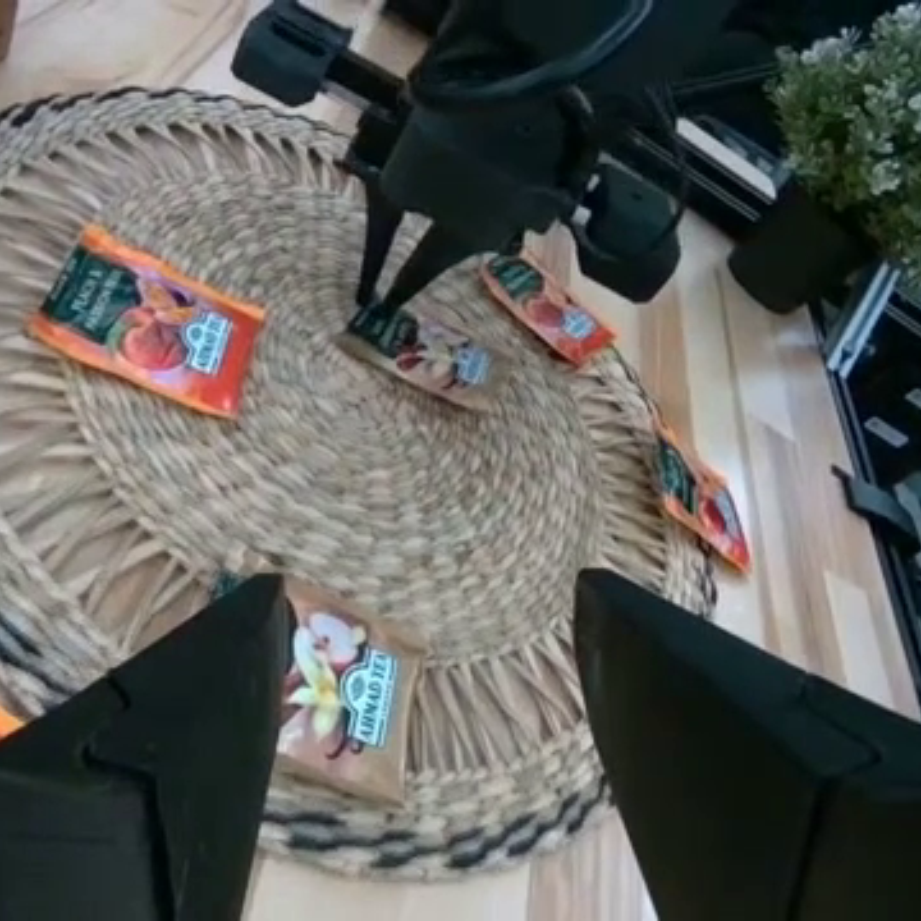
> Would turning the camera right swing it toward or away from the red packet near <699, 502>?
toward
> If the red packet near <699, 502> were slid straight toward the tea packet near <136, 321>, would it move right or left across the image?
left
